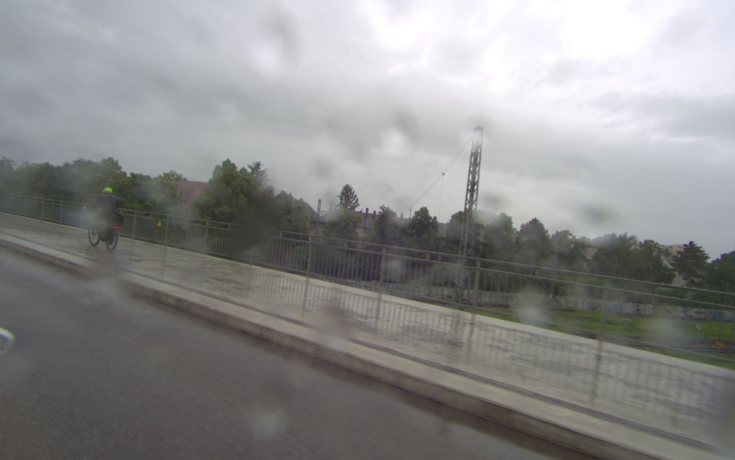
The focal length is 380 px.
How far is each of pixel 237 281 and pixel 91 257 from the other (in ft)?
13.7

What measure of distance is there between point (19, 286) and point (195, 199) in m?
68.5

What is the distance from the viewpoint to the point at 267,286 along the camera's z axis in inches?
340

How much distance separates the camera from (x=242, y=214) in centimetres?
6863

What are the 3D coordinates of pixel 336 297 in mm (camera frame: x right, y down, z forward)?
(-725, 1227, 8425)

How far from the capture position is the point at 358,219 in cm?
7845

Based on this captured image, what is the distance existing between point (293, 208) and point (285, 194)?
3147 mm

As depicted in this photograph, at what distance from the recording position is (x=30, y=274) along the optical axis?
7.39 metres

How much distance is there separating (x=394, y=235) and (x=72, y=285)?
59618 mm

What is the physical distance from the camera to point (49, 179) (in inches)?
2800

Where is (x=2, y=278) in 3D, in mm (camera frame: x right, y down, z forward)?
(-6587, 667, 6787)

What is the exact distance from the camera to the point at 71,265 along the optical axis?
8.45 metres

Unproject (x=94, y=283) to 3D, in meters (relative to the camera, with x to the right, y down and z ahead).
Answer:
(-5.54, 0.84, 7.62)

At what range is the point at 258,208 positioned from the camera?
7213 centimetres

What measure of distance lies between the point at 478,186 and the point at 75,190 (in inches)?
3214

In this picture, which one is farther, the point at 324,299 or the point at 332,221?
the point at 332,221

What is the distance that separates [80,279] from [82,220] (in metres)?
13.3

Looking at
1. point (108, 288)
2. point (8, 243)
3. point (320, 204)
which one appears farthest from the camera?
point (320, 204)

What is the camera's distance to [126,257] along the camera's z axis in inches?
409

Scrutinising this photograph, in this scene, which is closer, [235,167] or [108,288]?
[108,288]

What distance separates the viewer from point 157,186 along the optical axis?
67.8 m

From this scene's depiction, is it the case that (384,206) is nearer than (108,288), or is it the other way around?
(108,288)

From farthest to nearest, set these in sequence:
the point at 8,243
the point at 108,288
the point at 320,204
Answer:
the point at 320,204 > the point at 8,243 > the point at 108,288
